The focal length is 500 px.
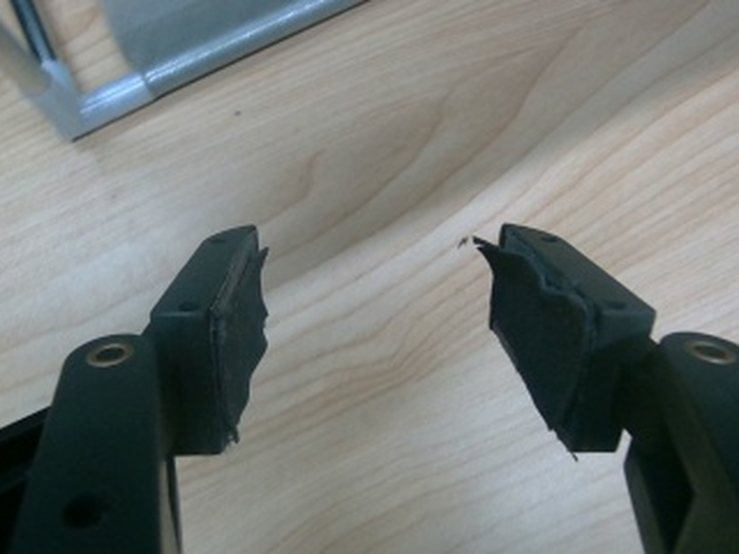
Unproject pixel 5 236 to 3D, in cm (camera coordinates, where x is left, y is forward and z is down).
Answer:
(12.8, 16.9, -1.4)

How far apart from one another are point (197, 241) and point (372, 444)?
89 millimetres

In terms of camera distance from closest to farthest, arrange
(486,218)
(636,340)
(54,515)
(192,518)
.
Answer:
(54,515) < (636,340) < (192,518) < (486,218)

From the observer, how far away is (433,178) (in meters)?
0.176

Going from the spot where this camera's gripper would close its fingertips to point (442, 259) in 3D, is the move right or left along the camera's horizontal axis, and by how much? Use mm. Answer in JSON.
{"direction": "right", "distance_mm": 25}

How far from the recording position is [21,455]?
6.8 cm

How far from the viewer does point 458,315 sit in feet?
0.543

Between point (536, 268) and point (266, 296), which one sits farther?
point (266, 296)

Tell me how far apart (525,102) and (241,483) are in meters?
0.162

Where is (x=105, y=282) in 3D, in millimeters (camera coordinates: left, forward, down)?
(90, 166, 2)

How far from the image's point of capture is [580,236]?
17.2cm

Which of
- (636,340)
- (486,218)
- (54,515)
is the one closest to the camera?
(54,515)

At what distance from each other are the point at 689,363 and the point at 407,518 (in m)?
0.106

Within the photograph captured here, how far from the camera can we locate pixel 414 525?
15.2cm

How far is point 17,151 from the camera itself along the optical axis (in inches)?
6.91

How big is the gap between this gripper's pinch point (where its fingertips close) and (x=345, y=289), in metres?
0.060

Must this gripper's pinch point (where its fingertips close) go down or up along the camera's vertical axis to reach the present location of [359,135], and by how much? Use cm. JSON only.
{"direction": "up", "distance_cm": 4.6}

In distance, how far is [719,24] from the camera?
0.191 metres

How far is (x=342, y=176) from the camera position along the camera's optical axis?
0.176 meters

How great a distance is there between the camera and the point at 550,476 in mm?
155

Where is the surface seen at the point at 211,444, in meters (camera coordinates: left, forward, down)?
(0.027, 0.084, 0.028)

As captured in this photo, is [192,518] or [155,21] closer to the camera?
[192,518]

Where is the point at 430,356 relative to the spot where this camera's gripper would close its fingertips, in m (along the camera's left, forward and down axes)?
(-0.020, 0.055, 0.030)

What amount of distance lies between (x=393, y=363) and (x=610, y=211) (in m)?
0.091

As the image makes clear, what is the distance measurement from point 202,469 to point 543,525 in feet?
0.347

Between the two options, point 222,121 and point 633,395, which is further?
point 222,121

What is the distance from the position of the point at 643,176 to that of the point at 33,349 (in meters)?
0.215
